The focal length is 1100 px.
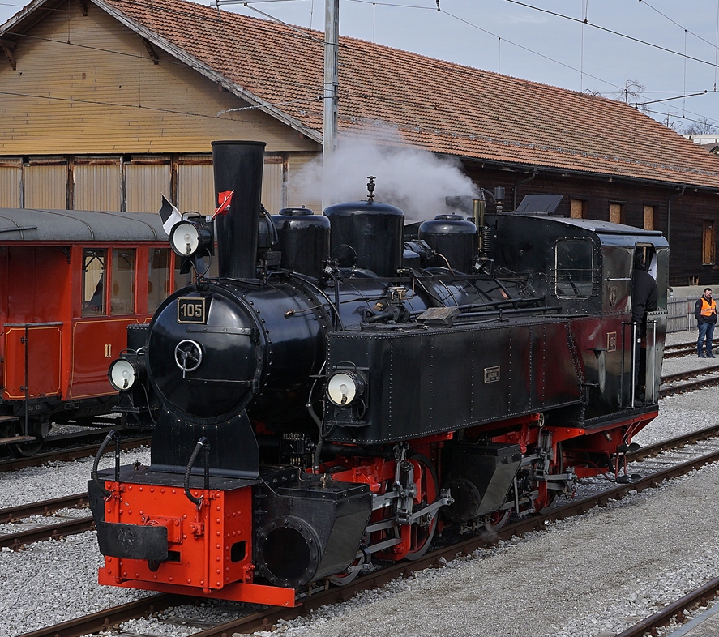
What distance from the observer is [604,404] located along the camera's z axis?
1016 centimetres

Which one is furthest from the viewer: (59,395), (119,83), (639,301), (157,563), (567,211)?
(567,211)

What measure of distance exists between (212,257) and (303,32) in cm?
1789

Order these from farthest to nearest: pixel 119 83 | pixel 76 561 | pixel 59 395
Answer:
pixel 119 83, pixel 59 395, pixel 76 561

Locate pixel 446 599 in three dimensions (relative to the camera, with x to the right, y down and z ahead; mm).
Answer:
(598, 1936, 7554)

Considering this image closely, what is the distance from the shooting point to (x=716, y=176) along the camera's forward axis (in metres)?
37.2

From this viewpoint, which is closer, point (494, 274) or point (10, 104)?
point (494, 274)

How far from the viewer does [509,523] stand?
31.4ft

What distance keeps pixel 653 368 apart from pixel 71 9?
1660 cm

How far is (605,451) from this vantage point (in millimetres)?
10584

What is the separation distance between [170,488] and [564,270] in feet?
15.2

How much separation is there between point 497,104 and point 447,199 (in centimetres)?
1799

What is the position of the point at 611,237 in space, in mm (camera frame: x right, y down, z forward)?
(2352, -760, 10141)

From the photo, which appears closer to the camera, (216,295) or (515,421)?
(216,295)

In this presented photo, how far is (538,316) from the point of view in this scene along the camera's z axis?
31.7 ft

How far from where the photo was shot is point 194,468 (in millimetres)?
7395

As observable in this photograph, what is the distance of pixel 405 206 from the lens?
1285 centimetres

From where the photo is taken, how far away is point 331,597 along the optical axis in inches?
293

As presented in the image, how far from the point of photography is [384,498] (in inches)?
298

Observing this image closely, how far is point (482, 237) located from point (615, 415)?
216cm

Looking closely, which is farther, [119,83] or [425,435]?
[119,83]

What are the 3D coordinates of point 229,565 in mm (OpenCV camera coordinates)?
(-825, 1573, 7039)

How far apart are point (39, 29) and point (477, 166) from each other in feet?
32.5
